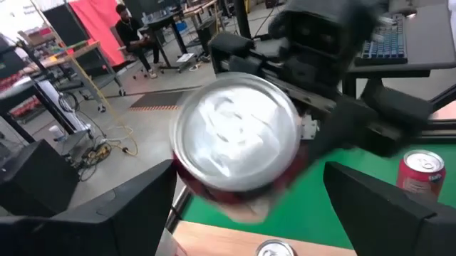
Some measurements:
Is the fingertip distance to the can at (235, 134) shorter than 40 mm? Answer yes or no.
Yes.

